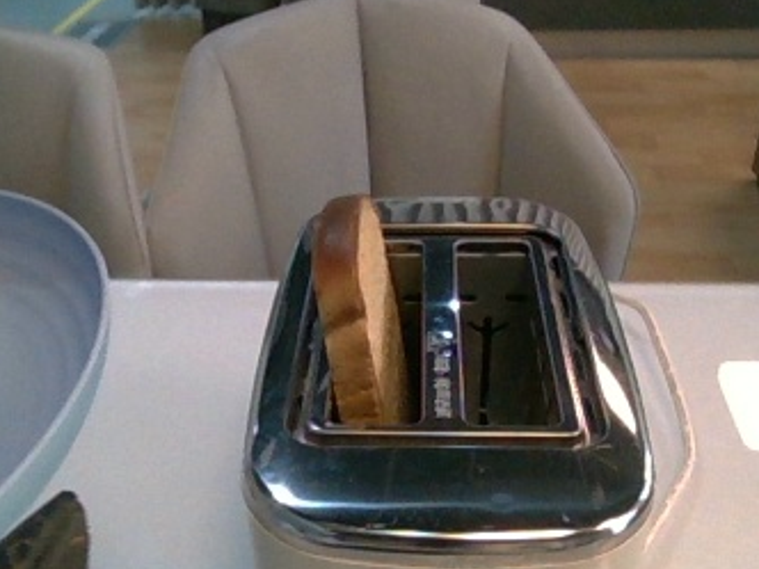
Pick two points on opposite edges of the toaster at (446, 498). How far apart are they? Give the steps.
Actual size ≈ 14.2 cm
Opposite edges: (245, 498), (650, 498)
Size in pixels = 650 - 245 = 405 px
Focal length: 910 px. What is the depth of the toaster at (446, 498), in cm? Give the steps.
Depth = focal length · actual size / size in pixels = 910 · 14.2 / 405 = 31.9 cm
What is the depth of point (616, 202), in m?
0.918
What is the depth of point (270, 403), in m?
0.358
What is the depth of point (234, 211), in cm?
91.0
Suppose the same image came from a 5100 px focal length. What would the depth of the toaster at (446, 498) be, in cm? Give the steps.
Depth = focal length · actual size / size in pixels = 5100 · 14.2 / 405 = 178.8 cm
